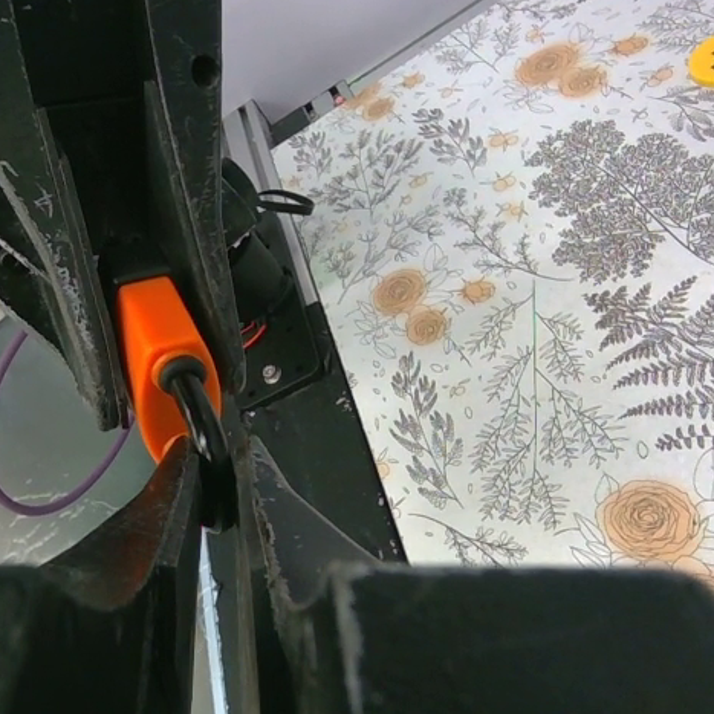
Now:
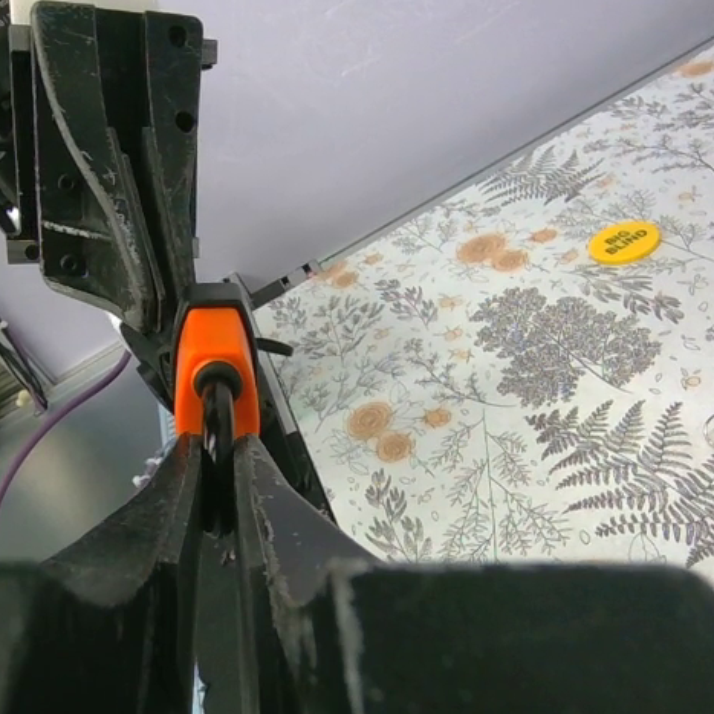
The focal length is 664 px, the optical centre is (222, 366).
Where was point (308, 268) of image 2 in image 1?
[335, 91]
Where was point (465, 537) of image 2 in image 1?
[501, 440]
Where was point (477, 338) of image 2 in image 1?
[533, 189]
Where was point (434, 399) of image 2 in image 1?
[476, 268]
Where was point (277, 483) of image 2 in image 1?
on the gripper
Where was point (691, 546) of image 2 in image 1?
out of view
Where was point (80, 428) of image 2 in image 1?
hidden
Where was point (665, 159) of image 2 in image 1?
out of view
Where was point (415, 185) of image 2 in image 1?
out of view
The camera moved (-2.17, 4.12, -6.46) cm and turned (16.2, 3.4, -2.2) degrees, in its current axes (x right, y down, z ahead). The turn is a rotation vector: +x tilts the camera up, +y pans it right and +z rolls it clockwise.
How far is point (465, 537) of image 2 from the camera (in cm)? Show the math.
Same point in image 1: (501, 440)
Lens distortion: small
Corrected for the turn = (501, 440) rotated by (-16.2, -3.4, 2.2) degrees = (468, 648)
Shift in y = 648 - 537 = 111 px
Pixels from centre = 648 - 366 = 282 px
Depth = (focal length × move down - pixels from centre × move ahead) / shift = (664 × 4.12 - 282 × (-6.46)) / 111 = (2735.68 - (-1821.72)) / 111 = 4557.4 / 111 = 41.1 cm
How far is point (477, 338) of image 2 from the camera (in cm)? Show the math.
Same point in image 1: (533, 189)
Lens distortion: small
Corrected for the turn = (533, 189) rotated by (-16.2, -3.4, 2.2) degrees = (480, 393)
Shift in y = 393 - 338 = 55 px
Pixels from centre = 393 - 366 = 27 px
Depth = (focal length × move down - pixels from centre × move ahead) / shift = (664 × 4.12 - 27 × (-6.46)) / 55 = (2735.68 - (-174.42)) / 55 = 2910.1 / 55 = 52.9 cm
